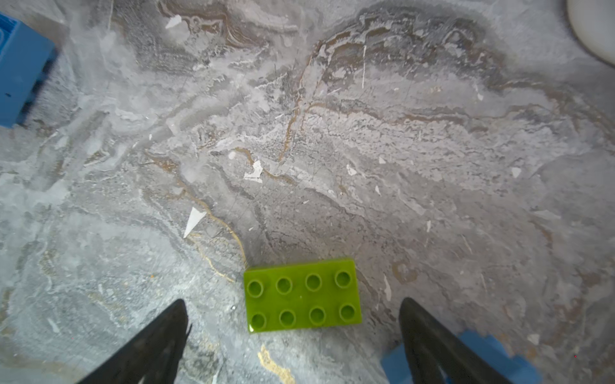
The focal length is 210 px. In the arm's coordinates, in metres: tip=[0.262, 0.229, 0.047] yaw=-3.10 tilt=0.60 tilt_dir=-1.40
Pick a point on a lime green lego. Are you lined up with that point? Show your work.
Lime green lego: pixel (306, 295)
Spot straight below the gripper: (300, 292)
Gap right in the picture ≈ 0.003 m
Gap up in the picture ≈ -0.001 m
Picture right, in the arm's axes = (cos(yaw), sin(yaw)) = (cos(-3.10), sin(-3.10)) = (-0.999, -0.042)
Picture up, in the arm's axes = (-sin(yaw), cos(yaw)) = (0.042, -0.999)
Move = gap right × picture right + gap up × picture up = 0.003 × (-0.999, -0.042) + (-0.001) × (0.042, -0.999) = (-0.003, 0.001) m
Goal = tip + move = (0.262, 0.229) + (-0.003, 0.001) = (0.259, 0.230) m
Length of the move = √((-0.003)² + 0.001²) = 0.003 m
Lined up (within 0.02 m)? 0.003 < 0.02, so yes
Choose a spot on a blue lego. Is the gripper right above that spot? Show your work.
Blue lego: pixel (515, 368)
Spot straight below the gripper: (300, 292)
Gap right in the picture ≈ 0.095 m
Gap up in the picture ≈ -0.021 m
Picture right, in the arm's axes = (cos(yaw), sin(yaw)) = (cos(-3.10), sin(-3.10)) = (-0.999, -0.042)
Picture up, in the arm's axes = (-sin(yaw), cos(yaw)) = (0.042, -0.999)
Move = gap right × picture right + gap up × picture up = 0.095 × (-0.999, -0.042) + (-0.021) × (0.042, -0.999) = (-0.096, 0.017) m
Goal = tip + move = (0.262, 0.229) + (-0.096, 0.017) = (0.166, 0.246) m
Length of the move = √((-0.096)² + 0.017²) = 0.097 m
Lined up (within 0.02 m)? 0.097 ≥ 0.02, so no
